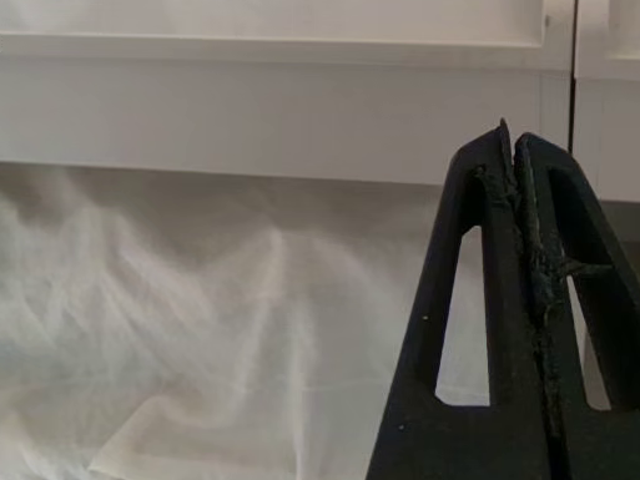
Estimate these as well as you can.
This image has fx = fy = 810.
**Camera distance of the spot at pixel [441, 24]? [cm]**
Its depth is about 41.1 centimeters.

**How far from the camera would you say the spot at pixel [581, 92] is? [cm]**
Somewhere near 39.5 centimeters.

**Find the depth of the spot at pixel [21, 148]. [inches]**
Roughly 21.6 inches.

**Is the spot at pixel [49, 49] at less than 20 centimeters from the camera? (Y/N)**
N

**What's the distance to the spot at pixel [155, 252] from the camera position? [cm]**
That's 77.0 centimeters.

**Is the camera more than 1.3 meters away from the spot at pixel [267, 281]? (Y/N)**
N

